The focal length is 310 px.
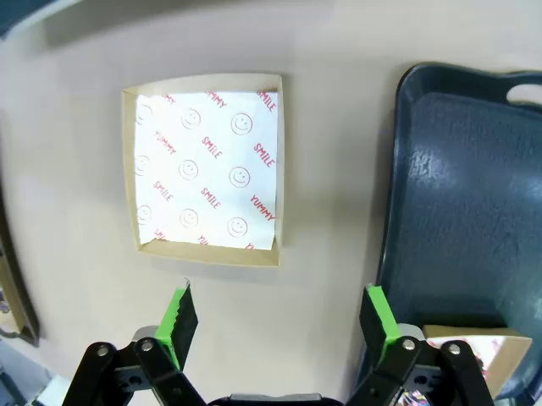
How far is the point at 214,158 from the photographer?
0.252 metres

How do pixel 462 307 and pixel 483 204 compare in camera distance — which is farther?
pixel 462 307

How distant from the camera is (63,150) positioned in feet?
0.914

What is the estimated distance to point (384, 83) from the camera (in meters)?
0.210

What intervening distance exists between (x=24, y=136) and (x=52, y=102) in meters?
0.070

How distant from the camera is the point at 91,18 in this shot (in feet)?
0.756

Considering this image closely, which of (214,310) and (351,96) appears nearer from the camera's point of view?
(351,96)

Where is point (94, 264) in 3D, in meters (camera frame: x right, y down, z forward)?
(-0.208, 0.064, 0.315)

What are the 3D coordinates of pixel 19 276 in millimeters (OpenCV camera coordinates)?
(-397, 104, 358)

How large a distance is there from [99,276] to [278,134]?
0.865 ft

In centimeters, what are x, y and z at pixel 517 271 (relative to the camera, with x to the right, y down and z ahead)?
(23.6, 6.0, 22.5)

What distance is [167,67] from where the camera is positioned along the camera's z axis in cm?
23.5

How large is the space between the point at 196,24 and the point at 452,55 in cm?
21.1

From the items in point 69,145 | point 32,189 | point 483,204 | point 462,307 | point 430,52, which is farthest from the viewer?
point 32,189

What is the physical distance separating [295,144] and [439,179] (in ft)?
0.391

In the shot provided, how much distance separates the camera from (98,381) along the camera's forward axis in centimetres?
7.2

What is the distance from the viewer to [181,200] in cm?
26.8

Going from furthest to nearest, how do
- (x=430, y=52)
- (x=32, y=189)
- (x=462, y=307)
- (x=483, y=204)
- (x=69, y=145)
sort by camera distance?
1. (x=32, y=189)
2. (x=69, y=145)
3. (x=462, y=307)
4. (x=483, y=204)
5. (x=430, y=52)

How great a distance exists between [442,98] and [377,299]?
0.172m

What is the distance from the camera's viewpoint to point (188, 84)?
221 mm

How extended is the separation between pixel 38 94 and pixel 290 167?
305mm

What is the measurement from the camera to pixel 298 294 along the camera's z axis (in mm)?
277

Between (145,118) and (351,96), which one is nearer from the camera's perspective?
(351,96)
